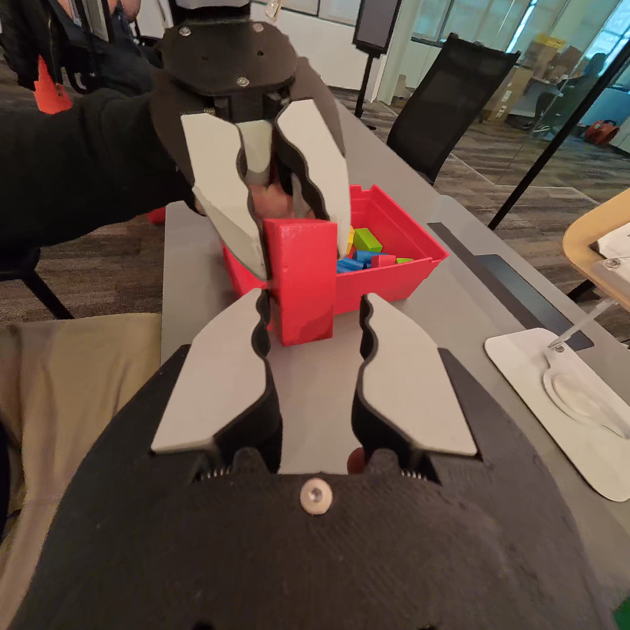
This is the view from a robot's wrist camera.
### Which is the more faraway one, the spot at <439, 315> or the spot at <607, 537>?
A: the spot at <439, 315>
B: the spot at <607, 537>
A: the spot at <439, 315>

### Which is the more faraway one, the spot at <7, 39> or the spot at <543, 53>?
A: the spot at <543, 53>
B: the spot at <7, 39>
A: the spot at <543, 53>

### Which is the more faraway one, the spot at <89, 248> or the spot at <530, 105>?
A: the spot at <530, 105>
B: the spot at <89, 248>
A: the spot at <530, 105>

